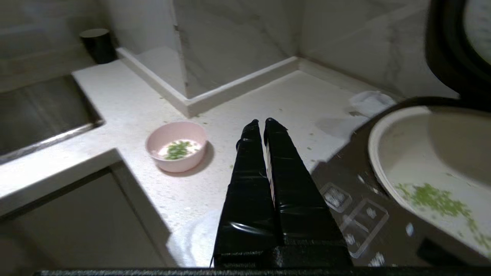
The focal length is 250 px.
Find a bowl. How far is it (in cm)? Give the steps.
Location: (180, 165)
Edges: (150, 156), (206, 137)
Apparent size = √((206 − 150)² + (156 − 137)²) = 59 px
True size ≈ 11.9 cm
Depth = focal length × true size ÷ apparent size = 250 × 11.9 ÷ 59 = 50.4 cm
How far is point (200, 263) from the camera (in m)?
0.350
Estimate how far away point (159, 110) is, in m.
0.635
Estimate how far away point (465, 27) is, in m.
0.266
